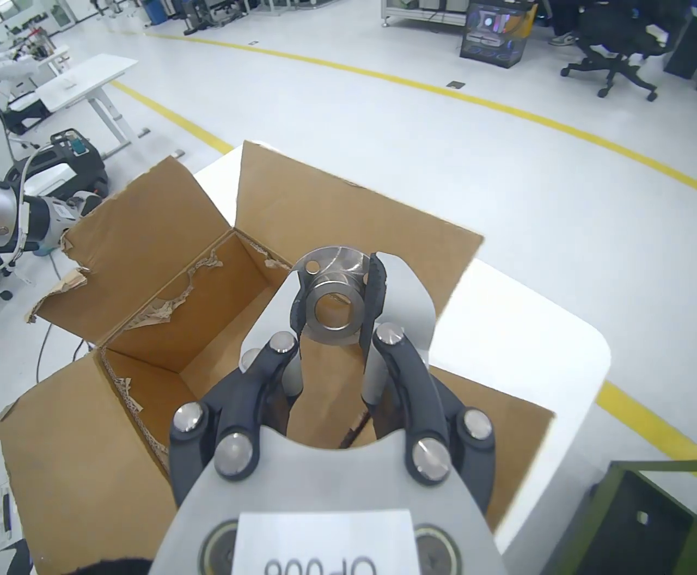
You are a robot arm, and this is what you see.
- lens-to-surface at <104, 154> distance: 6.8 ft
- farther one between the surface at <507, 351> and the surface at <284, 87>: the surface at <284, 87>
- camera-to-surface at <452, 161> distance: 5.0 ft
